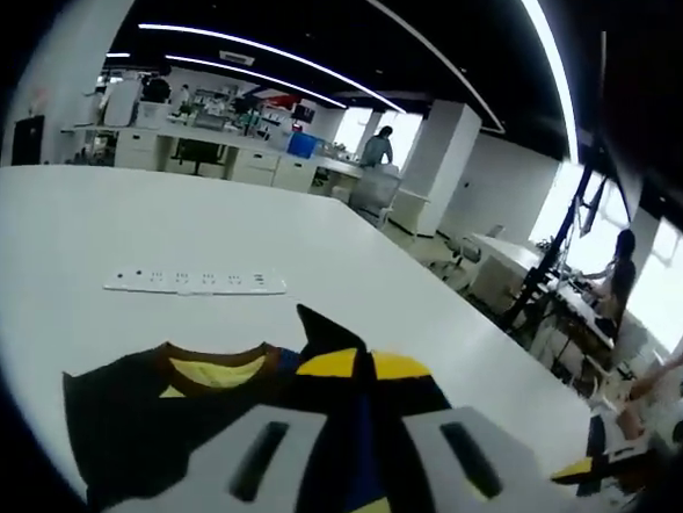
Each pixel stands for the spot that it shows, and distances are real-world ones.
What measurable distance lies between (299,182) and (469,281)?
2373mm

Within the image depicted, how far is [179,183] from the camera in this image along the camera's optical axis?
608 millimetres

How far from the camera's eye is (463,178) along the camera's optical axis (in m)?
4.47

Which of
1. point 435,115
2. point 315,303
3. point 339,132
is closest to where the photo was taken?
point 315,303

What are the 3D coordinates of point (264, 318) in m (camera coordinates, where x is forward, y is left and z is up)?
(0.310, 0.103, -0.083)

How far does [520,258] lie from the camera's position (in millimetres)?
1822

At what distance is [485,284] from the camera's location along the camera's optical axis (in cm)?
250.3

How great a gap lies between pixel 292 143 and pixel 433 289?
2323 mm

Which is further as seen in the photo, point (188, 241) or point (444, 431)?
point (188, 241)

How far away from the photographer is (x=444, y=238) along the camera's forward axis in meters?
4.72

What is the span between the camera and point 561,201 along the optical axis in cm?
298.9

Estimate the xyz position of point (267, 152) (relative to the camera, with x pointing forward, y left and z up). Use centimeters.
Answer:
(201.0, 68.8, 93.0)

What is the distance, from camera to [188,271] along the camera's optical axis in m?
0.33

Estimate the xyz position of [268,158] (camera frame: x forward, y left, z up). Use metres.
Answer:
(2.034, 0.678, 0.881)

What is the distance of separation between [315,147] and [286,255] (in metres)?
2.27

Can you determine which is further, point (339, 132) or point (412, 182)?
point (339, 132)

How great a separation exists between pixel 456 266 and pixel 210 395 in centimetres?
321.1

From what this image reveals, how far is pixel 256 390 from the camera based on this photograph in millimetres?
206

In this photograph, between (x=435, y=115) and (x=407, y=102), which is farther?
(x=407, y=102)

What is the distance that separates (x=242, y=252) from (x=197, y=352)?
0.799 ft

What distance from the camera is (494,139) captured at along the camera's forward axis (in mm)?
3922

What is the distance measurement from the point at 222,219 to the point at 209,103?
547.2 centimetres

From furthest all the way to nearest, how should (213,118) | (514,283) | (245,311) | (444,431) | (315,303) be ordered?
1. (213,118)
2. (514,283)
3. (315,303)
4. (245,311)
5. (444,431)
